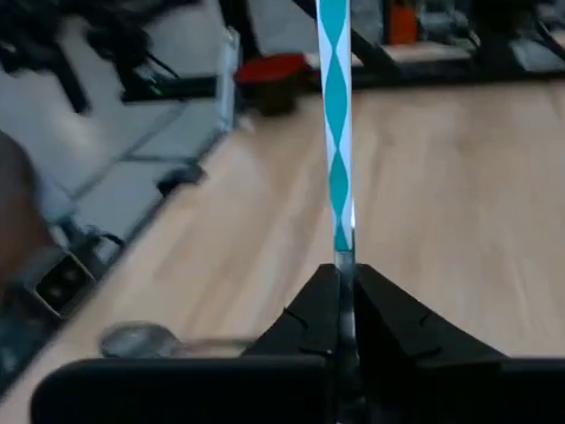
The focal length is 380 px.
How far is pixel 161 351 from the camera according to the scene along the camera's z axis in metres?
0.280

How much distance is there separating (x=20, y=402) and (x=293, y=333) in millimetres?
308

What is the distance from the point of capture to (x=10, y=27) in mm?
512

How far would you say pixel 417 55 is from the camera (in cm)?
58.1

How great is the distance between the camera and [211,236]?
0.378 metres

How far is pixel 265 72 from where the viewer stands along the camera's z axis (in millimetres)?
566

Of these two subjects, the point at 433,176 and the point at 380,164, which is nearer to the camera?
the point at 433,176

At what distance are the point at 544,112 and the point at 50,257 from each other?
20.76 inches

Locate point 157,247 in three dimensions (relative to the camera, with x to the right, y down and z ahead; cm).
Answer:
(-12.3, 3.5, 38.2)

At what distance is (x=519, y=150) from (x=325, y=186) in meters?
0.206

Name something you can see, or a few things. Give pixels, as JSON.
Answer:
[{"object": "striped straw", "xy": [337, 141]}]

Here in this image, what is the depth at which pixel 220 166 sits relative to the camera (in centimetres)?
47.9

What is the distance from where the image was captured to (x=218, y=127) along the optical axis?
0.565 m

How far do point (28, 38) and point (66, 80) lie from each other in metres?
0.067

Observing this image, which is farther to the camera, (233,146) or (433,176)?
(233,146)

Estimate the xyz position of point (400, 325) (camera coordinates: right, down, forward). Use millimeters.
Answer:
(21, 20, 67)

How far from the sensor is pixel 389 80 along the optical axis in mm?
546

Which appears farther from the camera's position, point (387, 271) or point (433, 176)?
point (433, 176)
